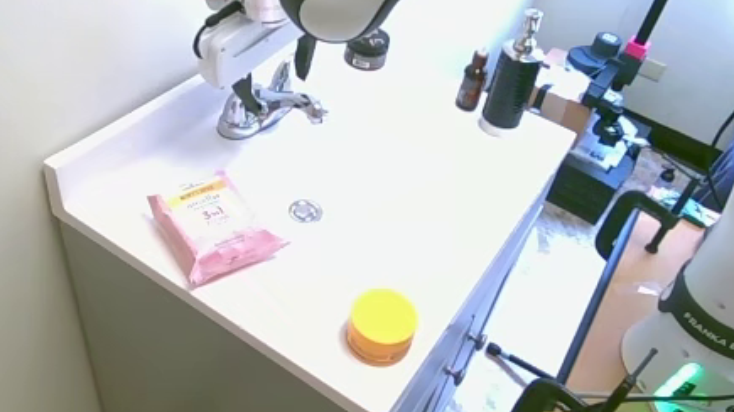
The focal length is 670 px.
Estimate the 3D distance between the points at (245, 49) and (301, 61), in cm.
13.4
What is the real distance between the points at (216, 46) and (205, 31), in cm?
2.0
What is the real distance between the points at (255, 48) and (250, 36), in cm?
2.0
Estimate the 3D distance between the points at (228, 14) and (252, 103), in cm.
16.0
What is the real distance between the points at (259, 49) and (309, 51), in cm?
11.1
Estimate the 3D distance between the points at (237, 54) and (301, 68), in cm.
15.3
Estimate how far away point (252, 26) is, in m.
0.741
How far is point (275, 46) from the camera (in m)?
0.799
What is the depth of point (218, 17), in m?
0.715
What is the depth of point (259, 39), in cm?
76.8
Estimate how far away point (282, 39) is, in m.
0.800
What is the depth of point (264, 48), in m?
0.784
